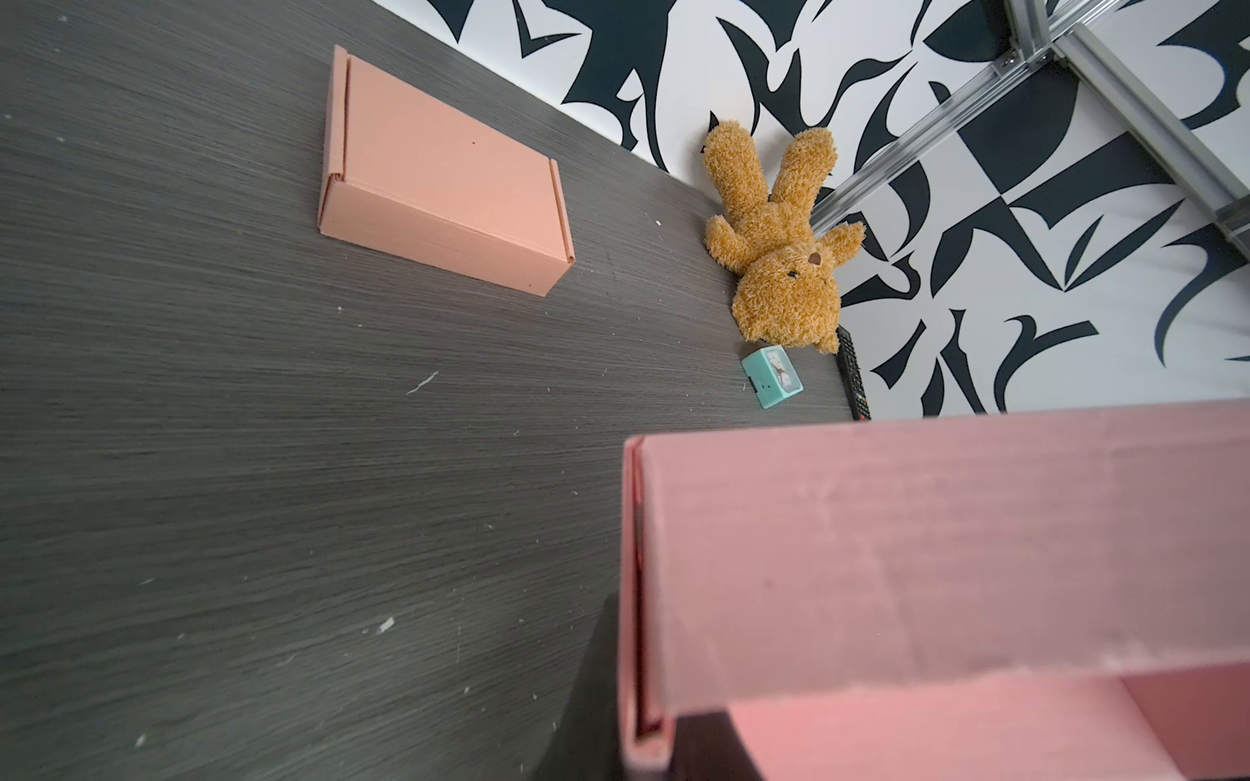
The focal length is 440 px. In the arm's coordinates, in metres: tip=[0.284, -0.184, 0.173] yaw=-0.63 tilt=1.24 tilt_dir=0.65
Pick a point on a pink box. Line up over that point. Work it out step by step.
Pink box: at (961, 597)
Where the gripper would land: (637, 625)
Error right in the image ≈ -0.002 m
Error up in the image ≈ -0.007 m (measured parallel to the ground, though from here the point appears above the landing spot)
Image right, in the arm's axes = (cos(yaw), sin(yaw)) = (cos(-0.63), sin(-0.63)) = (0.808, -0.589)
Image up, in the arm's axes = (-sin(yaw), cos(yaw)) = (0.589, 0.808)
Move = error right × image right + error up × image up = -0.002 × (0.808, -0.589) + (-0.007) × (0.589, 0.808) = (-0.006, -0.004) m
New position = tip + move = (0.284, -0.184) + (-0.006, -0.004) = (0.278, -0.188) m
Distance to move = √((-0.006)² + (-0.004)²) = 0.007 m
Lined up before the move (within 0.02 m)? 0.007 < 0.02, so yes
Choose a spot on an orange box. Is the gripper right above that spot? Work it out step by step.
Orange box: at (436, 191)
Where the gripper would land: (637, 625)
Error right in the image ≈ -0.068 m
Error up in the image ≈ 0.230 m
Image right, in the arm's axes = (cos(yaw), sin(yaw)) = (cos(-0.63), sin(-0.63)) = (0.808, -0.589)
Image up, in the arm's axes = (-sin(yaw), cos(yaw)) = (0.589, 0.808)
Move = error right × image right + error up × image up = -0.068 × (0.808, -0.589) + 0.230 × (0.589, 0.808) = (0.081, 0.226) m
New position = tip + move = (0.284, -0.184) + (0.081, 0.226) = (0.365, 0.042) m
Distance to move = √(0.081² + 0.226²) = 0.240 m
Lined up (within 0.02 m)? 0.240 ≥ 0.02, so no
